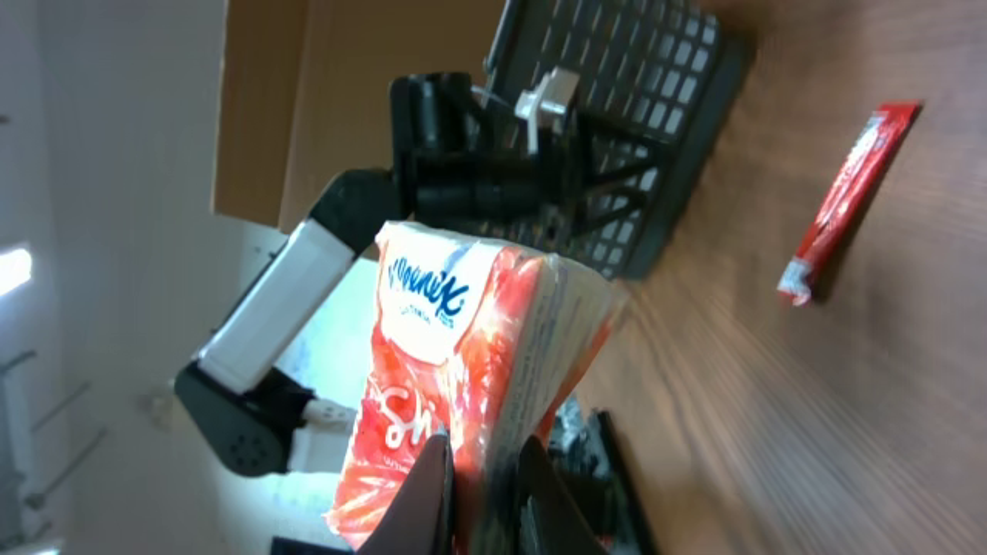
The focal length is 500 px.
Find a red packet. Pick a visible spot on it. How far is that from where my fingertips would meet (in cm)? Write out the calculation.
Where the fingertips would meet: pixel (487, 459), depth ≈ 9.5 cm
Red packet: pixel (889, 122), depth ≈ 34.3 cm
Forward = object depth − fingertip depth = 34.3 − 9.5 = 24.8 cm
Right of the fingertips ≈ 27.7 cm
Down from the fingertips ≈ -14.1 cm
Total distance = √(forward² + right² + down²) = √(24.8² + 27.7² + (-14.1)²) = 39.8 cm
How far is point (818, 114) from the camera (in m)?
0.421
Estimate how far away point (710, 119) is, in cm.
58.8
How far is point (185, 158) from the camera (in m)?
3.338
